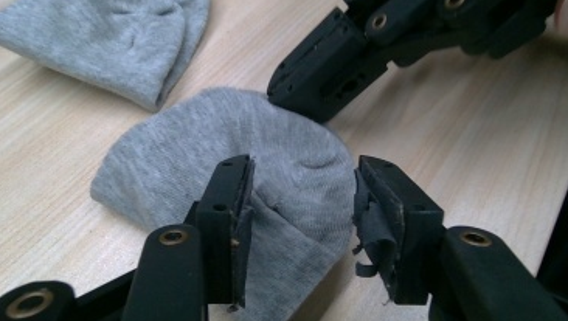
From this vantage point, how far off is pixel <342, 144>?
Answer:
116 millimetres from the camera.
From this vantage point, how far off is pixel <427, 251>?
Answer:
68 millimetres from the camera.
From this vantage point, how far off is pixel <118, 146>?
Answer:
112 millimetres from the camera.
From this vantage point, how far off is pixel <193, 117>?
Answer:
119 millimetres from the camera.
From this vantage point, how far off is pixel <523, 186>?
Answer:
132 millimetres from the camera.
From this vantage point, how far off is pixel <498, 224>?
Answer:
124 millimetres from the camera.
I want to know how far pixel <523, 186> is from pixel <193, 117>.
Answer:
That's roughly 129 millimetres.
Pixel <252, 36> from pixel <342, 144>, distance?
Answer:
Somewhere around 90 millimetres.
